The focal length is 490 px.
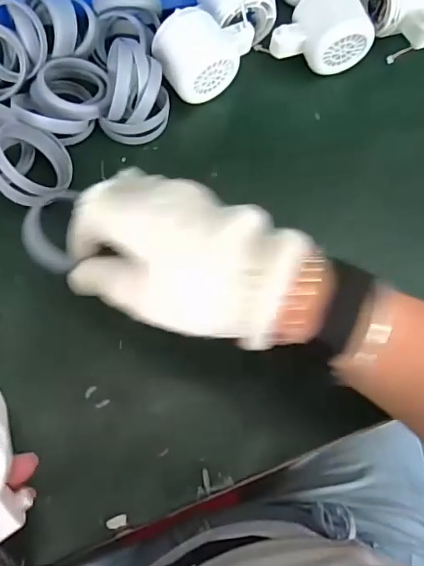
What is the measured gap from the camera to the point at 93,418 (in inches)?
12.78

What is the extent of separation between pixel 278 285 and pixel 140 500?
17.2cm

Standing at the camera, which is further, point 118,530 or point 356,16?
point 356,16

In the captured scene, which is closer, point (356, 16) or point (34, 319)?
point (34, 319)

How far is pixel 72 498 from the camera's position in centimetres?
30.5

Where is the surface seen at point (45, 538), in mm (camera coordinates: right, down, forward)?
(-99, 151, 295)

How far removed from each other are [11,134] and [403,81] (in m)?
0.352

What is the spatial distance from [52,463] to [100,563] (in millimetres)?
210

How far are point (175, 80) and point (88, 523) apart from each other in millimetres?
324

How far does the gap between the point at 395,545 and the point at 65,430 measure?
1.036ft

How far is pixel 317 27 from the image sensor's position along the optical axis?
16.20 inches

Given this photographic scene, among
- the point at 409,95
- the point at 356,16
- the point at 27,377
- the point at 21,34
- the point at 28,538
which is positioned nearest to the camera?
the point at 28,538

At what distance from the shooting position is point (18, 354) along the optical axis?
327 mm

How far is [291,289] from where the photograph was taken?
0.241 metres

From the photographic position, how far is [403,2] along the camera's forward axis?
42.2 centimetres

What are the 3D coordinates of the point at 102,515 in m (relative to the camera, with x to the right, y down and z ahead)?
(-0.068, 0.142, 0.305)

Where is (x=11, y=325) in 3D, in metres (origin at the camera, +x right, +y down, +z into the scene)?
(-0.137, 0.029, 0.332)

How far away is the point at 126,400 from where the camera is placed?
33.2 cm

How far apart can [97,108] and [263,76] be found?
0.167 meters

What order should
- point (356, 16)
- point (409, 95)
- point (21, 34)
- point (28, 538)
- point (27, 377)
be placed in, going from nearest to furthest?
point (28, 538) < point (27, 377) < point (21, 34) < point (356, 16) < point (409, 95)

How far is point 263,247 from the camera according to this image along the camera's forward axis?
247mm

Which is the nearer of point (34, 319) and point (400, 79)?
point (34, 319)

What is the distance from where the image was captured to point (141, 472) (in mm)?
319
